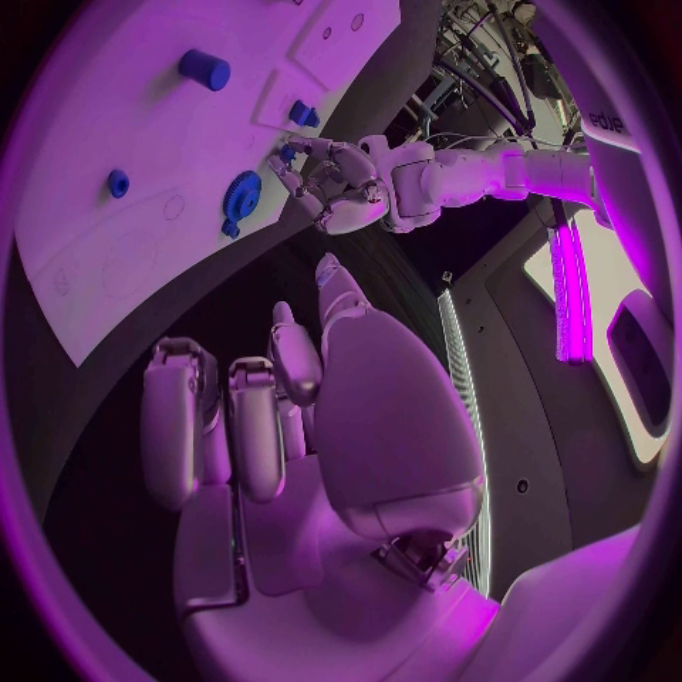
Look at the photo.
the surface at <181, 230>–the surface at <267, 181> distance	0.149 metres
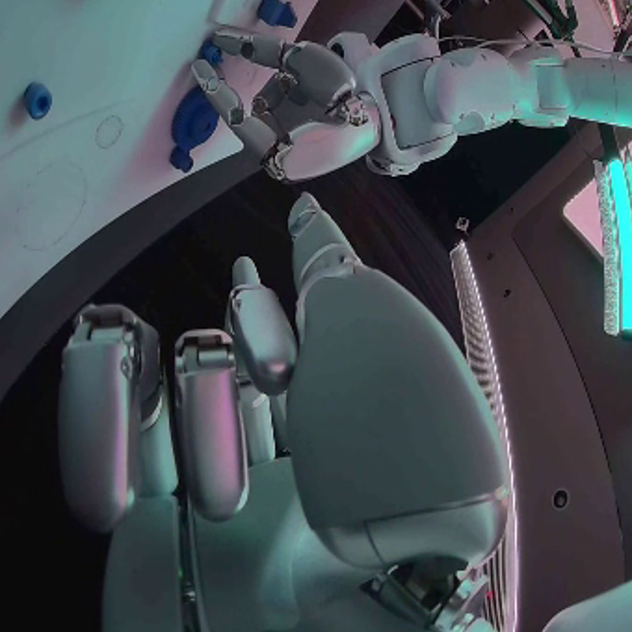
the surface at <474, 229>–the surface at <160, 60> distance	3.250 metres
